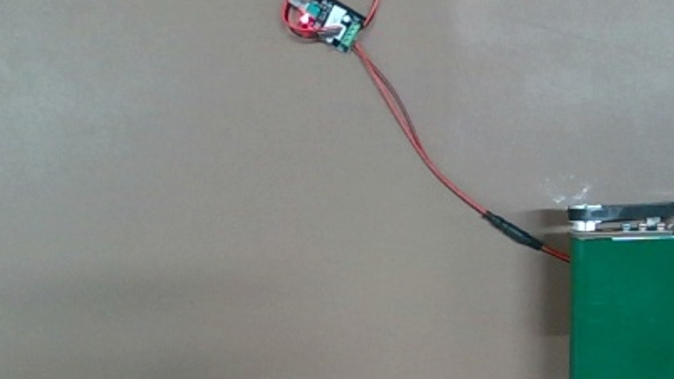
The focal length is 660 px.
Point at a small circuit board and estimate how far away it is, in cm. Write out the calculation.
Location: (337, 22)
Edges: (305, 7), (356, 35)
Span in the image = √((356 − 305)² + (35 − 7)²) = 58 px
Actual span ≈ 5.0 cm
Depth = focal length × actual span ÷ span in the image = 660 × 5.0 ÷ 58 = 56.9 cm
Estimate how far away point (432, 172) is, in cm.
58.8
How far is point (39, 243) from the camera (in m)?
0.59
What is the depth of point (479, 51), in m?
0.57
